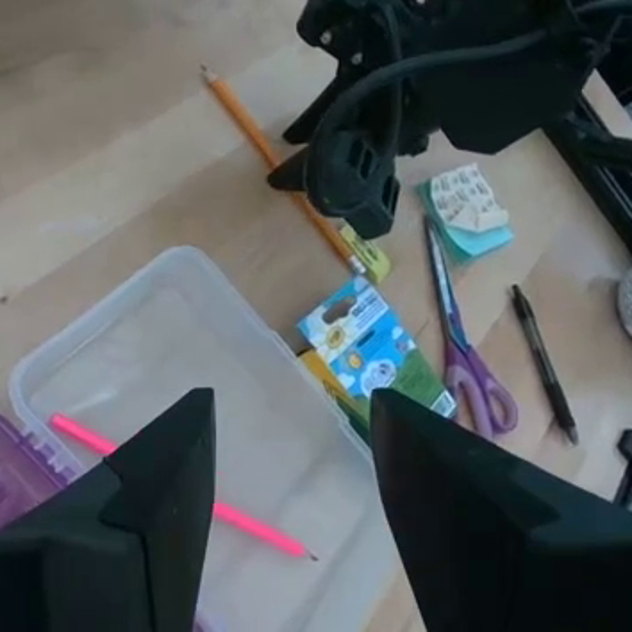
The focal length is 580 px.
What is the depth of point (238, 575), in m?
0.314
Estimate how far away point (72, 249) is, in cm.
32.8
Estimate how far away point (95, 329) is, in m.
0.309
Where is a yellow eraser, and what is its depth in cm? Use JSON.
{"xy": [375, 263], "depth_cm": 42.7}
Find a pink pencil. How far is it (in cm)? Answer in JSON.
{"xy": [83, 434], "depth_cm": 29.4}
